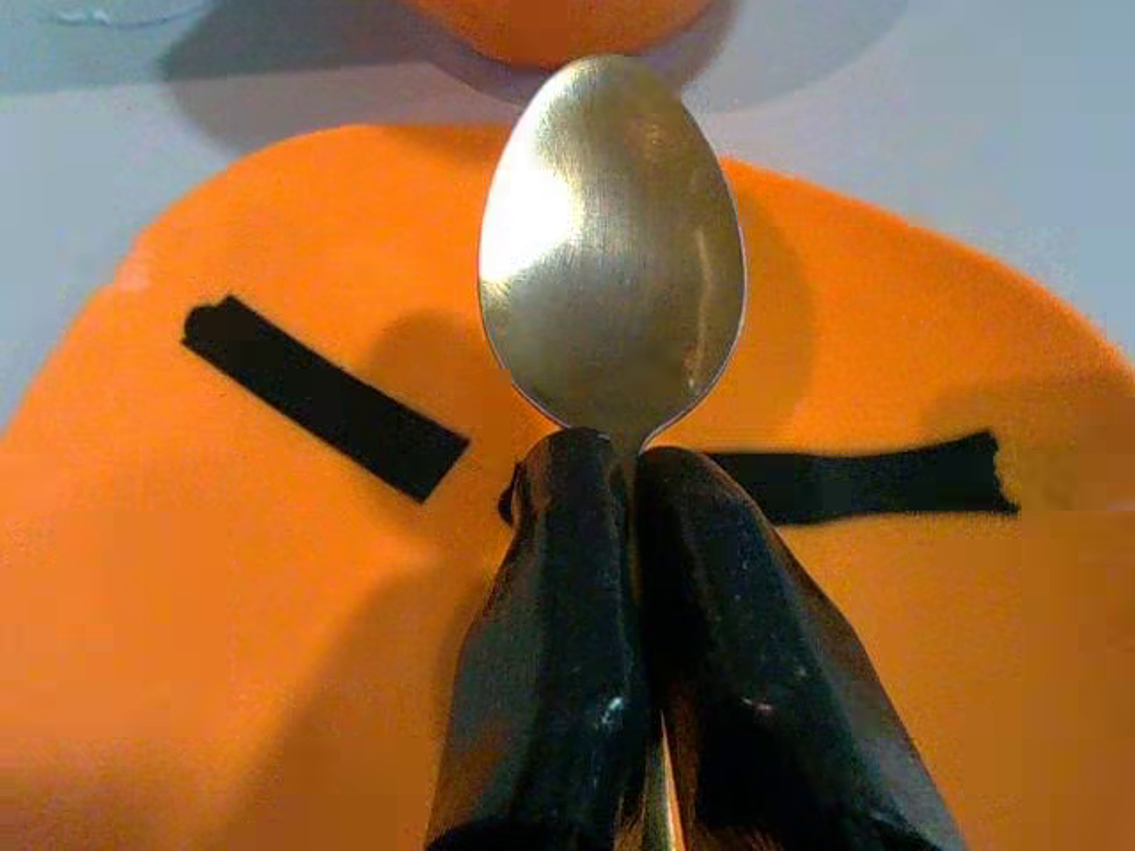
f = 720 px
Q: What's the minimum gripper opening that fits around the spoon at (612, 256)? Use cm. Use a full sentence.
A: A grasp on the spoon at (612, 256) requires a jaw opening of about 4.9 cm.
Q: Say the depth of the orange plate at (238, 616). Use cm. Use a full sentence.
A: From the viewpoint of this photo, the orange plate at (238, 616) is 12.7 cm away.
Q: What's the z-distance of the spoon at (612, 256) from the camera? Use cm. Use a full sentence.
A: The camera is separated from the spoon at (612, 256) by 11.5 cm.
